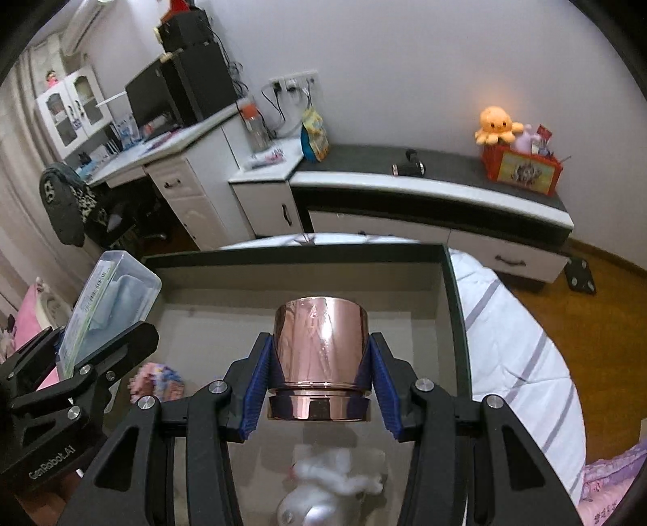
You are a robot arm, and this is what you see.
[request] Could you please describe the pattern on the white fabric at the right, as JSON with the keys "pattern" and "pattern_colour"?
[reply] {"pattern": "stripes", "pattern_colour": "grey"}
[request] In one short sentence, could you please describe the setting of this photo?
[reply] It is a room in a home, with a desk, drawers and a wooden floor.
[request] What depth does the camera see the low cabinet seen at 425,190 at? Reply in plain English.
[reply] From the viewpoint of this photo, the low cabinet seen at 425,190 is 75.9 cm away.
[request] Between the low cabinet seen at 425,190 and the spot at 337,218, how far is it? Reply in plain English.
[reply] Straight-line distance, the spot at 337,218 to the low cabinet seen at 425,190: 38.1 cm.
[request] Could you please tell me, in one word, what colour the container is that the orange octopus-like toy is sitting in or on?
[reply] Red
